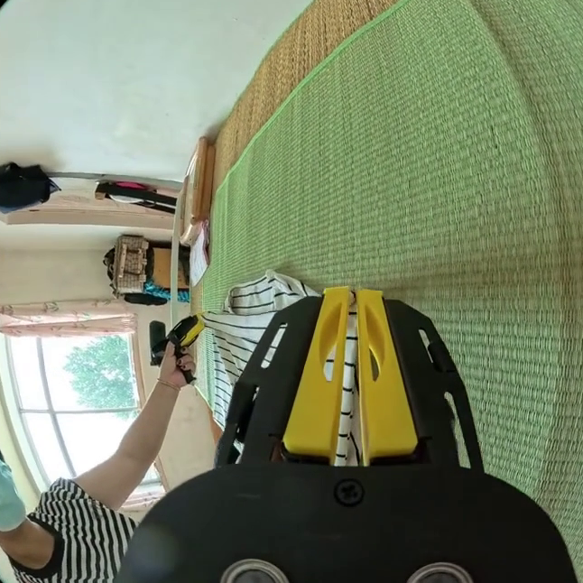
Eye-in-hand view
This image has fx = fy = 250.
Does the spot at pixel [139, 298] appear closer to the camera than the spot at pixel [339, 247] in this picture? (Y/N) N.
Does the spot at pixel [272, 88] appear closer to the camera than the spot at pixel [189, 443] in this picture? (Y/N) Y.
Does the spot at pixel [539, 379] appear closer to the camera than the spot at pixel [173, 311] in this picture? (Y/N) Y.
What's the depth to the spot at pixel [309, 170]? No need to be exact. 32 centimetres.
